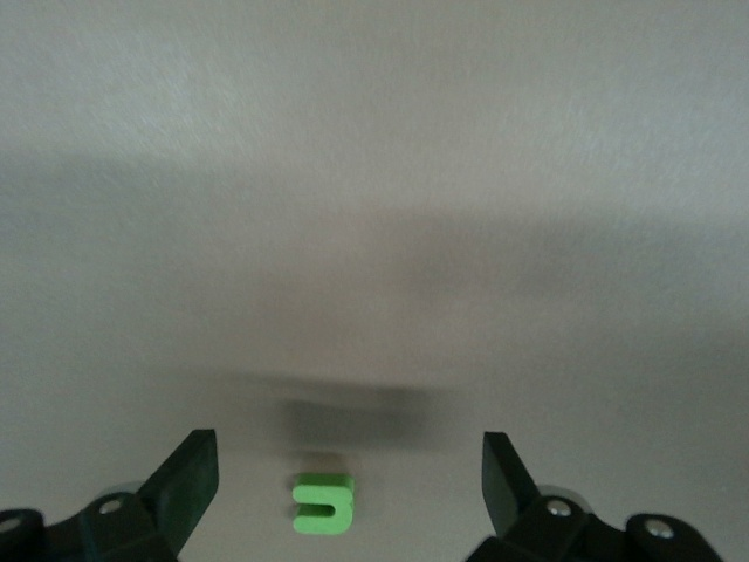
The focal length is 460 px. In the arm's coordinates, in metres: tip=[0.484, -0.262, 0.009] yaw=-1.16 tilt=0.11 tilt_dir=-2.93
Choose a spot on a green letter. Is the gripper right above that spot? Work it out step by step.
Green letter: pixel (322, 501)
Spot straight below the gripper: (353, 433)
Error right in the picture: about -0.012 m
Error up in the picture: about -0.026 m
Picture right, in the arm's axes = (cos(yaw), sin(yaw)) = (cos(-1.16), sin(-1.16)) = (0.399, -0.917)
Picture up, in the arm's axes = (-sin(yaw), cos(yaw)) = (0.917, 0.399)
Move = error right * picture right + error up * picture up = -0.012 * (0.399, -0.917) + (-0.026) * (0.917, 0.399) = (-0.029, 0.001) m
Target = tip + move = (0.484, -0.262) + (-0.029, 0.001) = (0.455, -0.261) m
Length of the move = sqrt((-0.029)^2 + 0.001^2) = 0.029 m
Lined up (within 0.02 m)? 0.029 >= 0.02, so no
